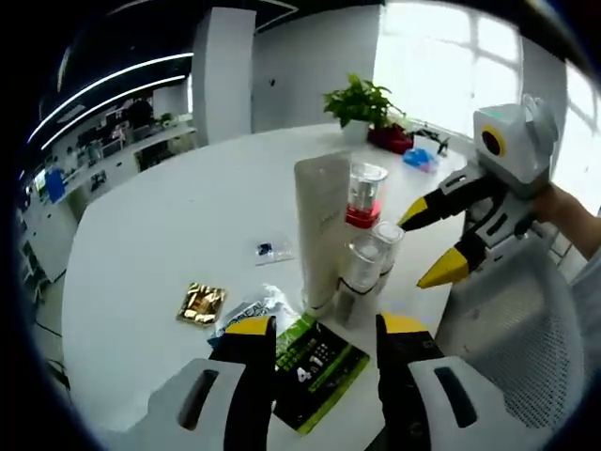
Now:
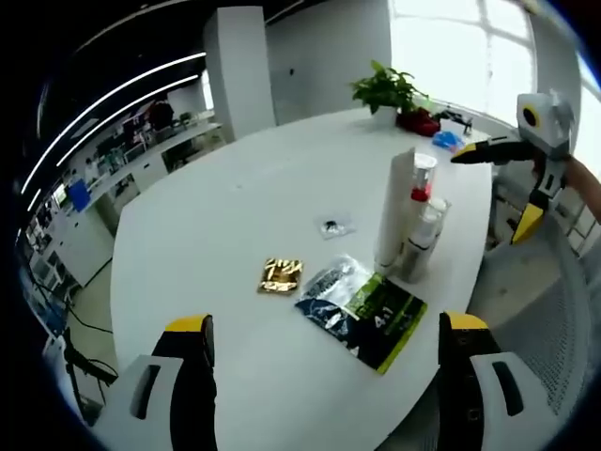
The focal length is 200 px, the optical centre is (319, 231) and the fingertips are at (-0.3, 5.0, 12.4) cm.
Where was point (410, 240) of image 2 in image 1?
[344, 280]
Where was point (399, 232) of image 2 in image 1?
[331, 266]
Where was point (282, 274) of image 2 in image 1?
[203, 302]
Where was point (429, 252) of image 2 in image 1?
[373, 294]
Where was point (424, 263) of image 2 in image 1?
[367, 307]
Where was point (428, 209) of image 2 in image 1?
[370, 240]
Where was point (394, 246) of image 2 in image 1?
[326, 283]
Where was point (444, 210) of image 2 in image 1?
[395, 242]
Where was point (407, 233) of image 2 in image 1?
[340, 270]
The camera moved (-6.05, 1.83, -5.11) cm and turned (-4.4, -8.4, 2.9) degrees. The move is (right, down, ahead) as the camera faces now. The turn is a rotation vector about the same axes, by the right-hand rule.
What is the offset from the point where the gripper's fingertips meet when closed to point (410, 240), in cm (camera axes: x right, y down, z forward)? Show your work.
Match in image 1: (344, 280)
Lens distortion: too large to triangulate
Depth by eye: about 22.1 cm
Right of the camera: about 10.9 cm
Down from the camera: about 1.0 cm
From the fingertips = (right, down, depth) - fingertips = (10.9, 1.0, 22.1) - (-0.3, 5.0, 12.4) = (11.2, -4.0, 9.7) cm
Would the fingertips close on that exact spot? no
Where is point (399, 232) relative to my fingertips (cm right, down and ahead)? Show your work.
Match in image 1: (331, 266)
Lens distortion: too large to triangulate
Depth by eye: about 21.8 cm
Right of the camera: about 9.3 cm
Down from the camera: about 0.1 cm
From the fingertips = (right, down, depth) - fingertips = (9.3, 0.1, 21.8) - (-0.3, 5.0, 12.4) = (9.6, -4.9, 9.4) cm
Would the fingertips close on that exact spot? no
